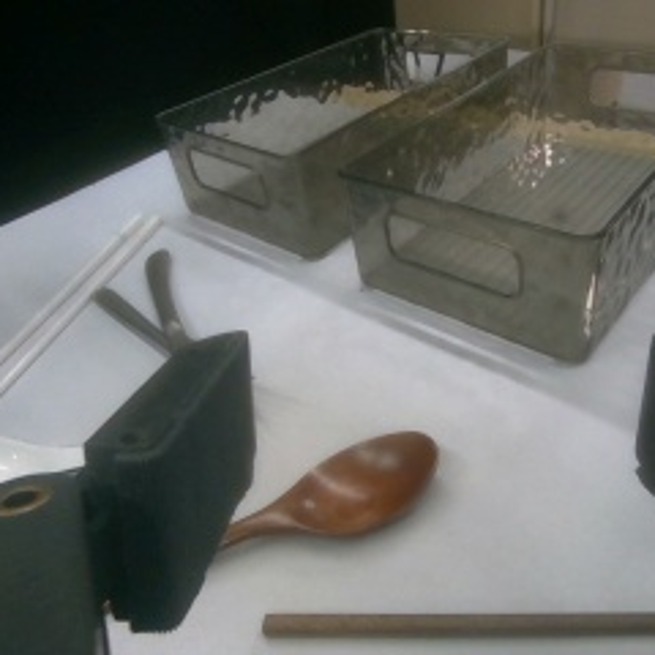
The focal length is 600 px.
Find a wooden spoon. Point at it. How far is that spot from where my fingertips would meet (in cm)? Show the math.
Where the fingertips would meet: pixel (439, 361), depth ≈ 11.2 cm
Wooden spoon: pixel (339, 492), depth ≈ 23.9 cm
Forward = object depth - fingertip depth = 23.9 - 11.2 = 12.7 cm
Right of the fingertips ≈ -3.0 cm
Down from the fingertips ≈ 6.0 cm
Total distance = sqrt(forward^2 + right^2 + down^2) = sqrt(12.7^2 + (-3.0)^2 + 6.0^2) = 14.4 cm
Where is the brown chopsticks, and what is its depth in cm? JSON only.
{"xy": [498, 623], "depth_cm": 20.7}
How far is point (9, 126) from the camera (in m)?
0.625
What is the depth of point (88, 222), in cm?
48.8
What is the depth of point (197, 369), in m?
0.083
